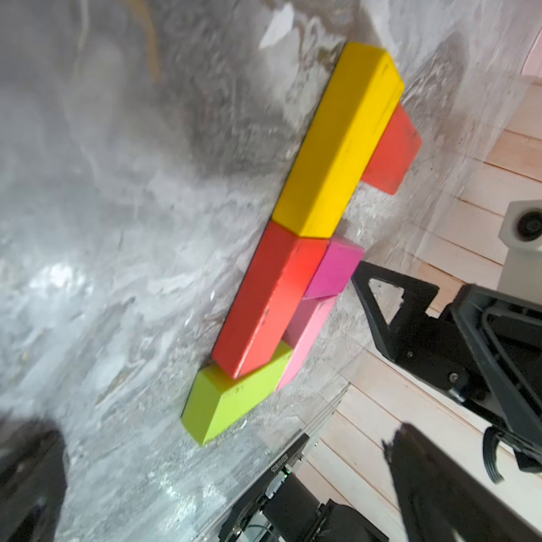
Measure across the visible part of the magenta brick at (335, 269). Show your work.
Physical span ~ 3.0 cm
Edges: (322, 298), (349, 240)
Apparent span = sqrt((349 - 322)**2 + (298 - 240)**2) = 64 px
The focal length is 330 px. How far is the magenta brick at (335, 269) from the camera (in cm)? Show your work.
Distance = focal length * physical span / apparent span = 330 * 3.0 / 64 = 15.5 cm
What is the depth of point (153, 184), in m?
0.077
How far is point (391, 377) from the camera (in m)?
0.653
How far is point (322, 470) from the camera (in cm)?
73.4
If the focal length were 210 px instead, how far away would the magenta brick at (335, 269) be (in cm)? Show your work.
Distance = focal length * physical span / apparent span = 210 * 3.0 / 64 = 9.8 cm
